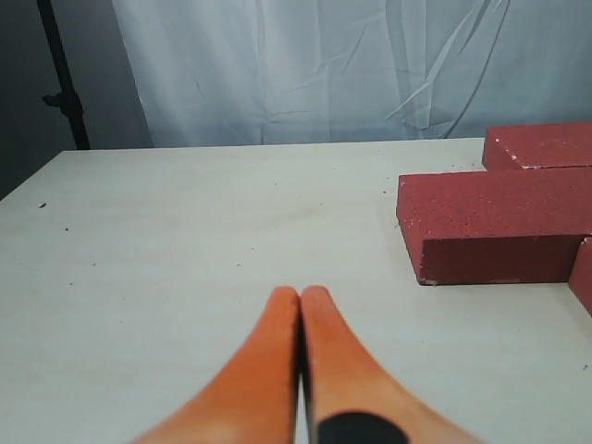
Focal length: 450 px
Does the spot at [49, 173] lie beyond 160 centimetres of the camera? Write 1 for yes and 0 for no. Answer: 0
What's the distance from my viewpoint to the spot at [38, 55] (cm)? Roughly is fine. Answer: Roughly 73 centimetres.
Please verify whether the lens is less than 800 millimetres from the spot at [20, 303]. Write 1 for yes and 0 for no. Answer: 1
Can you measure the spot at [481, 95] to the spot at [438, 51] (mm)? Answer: I'd say 99 millimetres.
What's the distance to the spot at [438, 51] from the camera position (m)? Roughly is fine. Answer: Depth: 0.67 metres.
